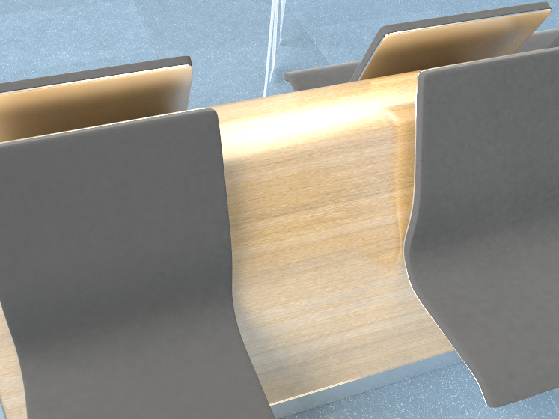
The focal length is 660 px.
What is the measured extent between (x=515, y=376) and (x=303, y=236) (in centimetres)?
57

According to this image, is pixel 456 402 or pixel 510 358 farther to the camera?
pixel 456 402

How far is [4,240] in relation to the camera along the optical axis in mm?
1274

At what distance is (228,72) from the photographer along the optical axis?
9.60ft

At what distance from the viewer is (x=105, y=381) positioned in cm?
146

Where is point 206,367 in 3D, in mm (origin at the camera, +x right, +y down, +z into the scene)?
(-165, 355, 1502)

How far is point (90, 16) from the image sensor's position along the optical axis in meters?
3.16

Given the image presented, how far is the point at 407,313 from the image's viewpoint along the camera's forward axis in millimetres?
1853

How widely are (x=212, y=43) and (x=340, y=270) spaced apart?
1.73 metres

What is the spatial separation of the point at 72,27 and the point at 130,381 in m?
2.15

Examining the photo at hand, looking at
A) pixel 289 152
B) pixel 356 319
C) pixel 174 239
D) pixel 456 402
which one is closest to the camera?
pixel 174 239

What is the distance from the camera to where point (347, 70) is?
229 centimetres

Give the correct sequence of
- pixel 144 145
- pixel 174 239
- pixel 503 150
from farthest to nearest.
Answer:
pixel 503 150 > pixel 174 239 > pixel 144 145

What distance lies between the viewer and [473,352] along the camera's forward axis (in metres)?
1.56

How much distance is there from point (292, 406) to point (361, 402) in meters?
0.20

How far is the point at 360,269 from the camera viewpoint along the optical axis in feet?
5.66

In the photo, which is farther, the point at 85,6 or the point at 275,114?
the point at 85,6

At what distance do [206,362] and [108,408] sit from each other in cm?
24

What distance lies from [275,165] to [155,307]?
1.38 ft

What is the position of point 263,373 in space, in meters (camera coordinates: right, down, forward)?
(-0.04, 0.43, 1.76)

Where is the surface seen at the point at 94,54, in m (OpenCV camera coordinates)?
(-0.84, -0.70, 2.95)

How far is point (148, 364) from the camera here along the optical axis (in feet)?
4.91

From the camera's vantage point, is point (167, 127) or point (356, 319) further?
point (356, 319)
